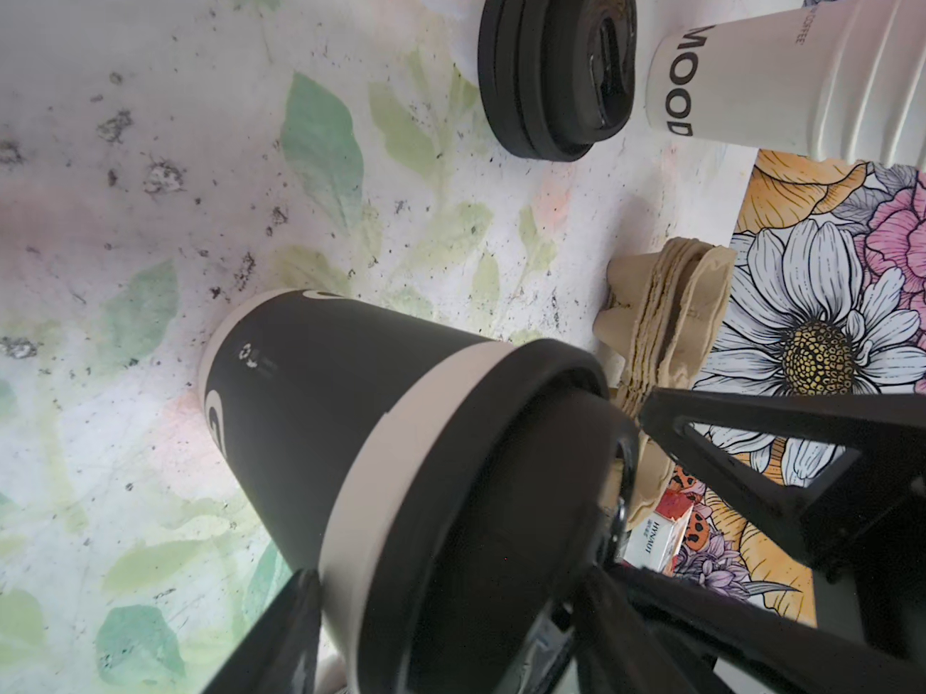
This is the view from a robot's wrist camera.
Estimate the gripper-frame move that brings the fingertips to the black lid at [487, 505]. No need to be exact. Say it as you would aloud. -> Right six millimetres, up twenty-three millimetres and forward one millimetre
